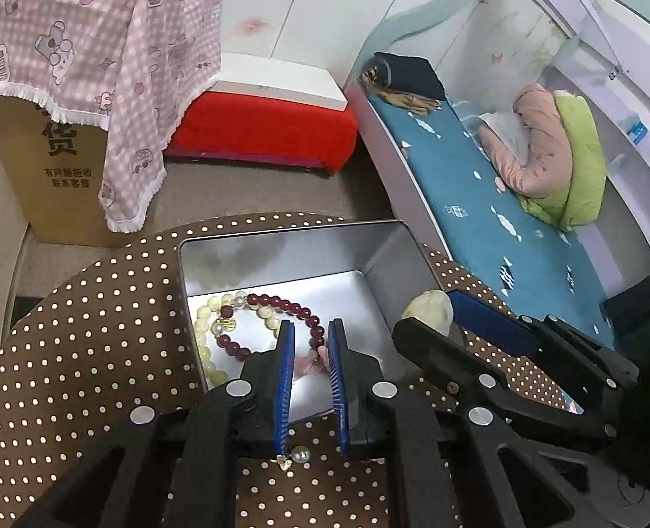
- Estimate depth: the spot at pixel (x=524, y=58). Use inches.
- 49.2 inches
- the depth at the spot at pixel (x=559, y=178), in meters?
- 1.030 meters
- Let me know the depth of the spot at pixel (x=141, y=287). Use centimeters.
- 18.1 centimeters
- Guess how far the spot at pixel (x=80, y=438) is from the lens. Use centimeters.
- 11.7 centimeters
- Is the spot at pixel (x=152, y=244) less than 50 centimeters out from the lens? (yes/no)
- yes
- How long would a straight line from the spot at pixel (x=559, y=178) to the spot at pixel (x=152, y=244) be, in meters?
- 1.441 meters
